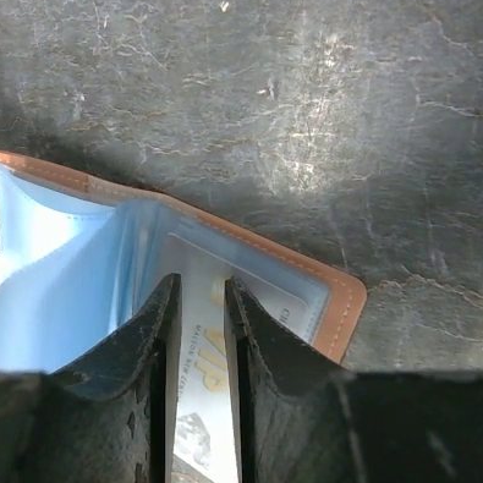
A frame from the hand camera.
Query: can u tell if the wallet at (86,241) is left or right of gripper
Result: left
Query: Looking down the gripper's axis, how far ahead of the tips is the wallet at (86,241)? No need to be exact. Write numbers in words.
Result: twenty millimetres
